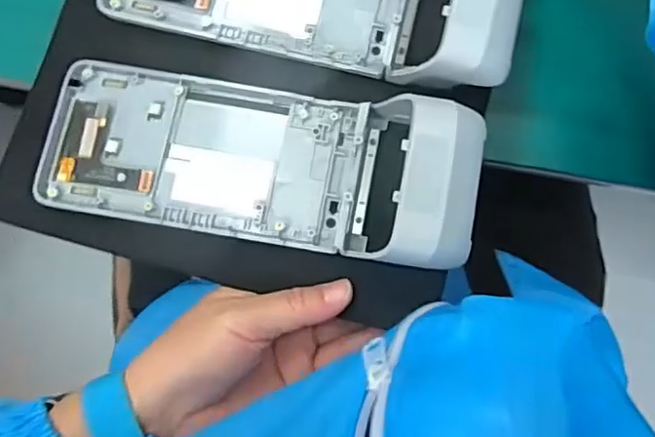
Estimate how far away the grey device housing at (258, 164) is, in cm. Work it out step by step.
Opposite edges: (48, 130), (478, 193)
True size ≈ 22.7 cm
Size in pixels = √((478 − 48)² + (193 − 130)²) = 435 px
Focal length ≈ 610 px
Distance = focal length × true size / size in pixels = 610 × 22.7 / 435 = 31.8 cm
